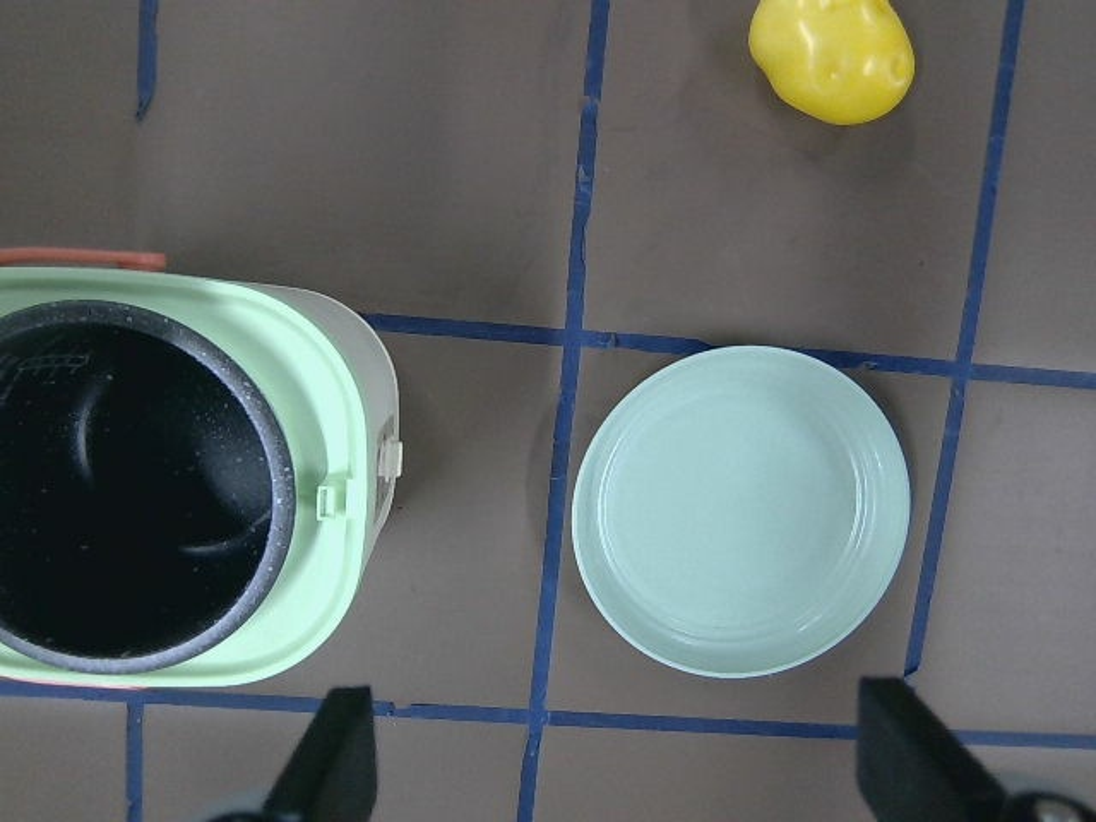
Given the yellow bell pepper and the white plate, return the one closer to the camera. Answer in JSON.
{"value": "yellow bell pepper"}
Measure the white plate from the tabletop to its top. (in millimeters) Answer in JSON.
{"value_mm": 19}
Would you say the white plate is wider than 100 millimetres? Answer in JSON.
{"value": true}
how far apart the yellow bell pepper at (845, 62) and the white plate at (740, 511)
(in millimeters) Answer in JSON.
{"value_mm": 255}
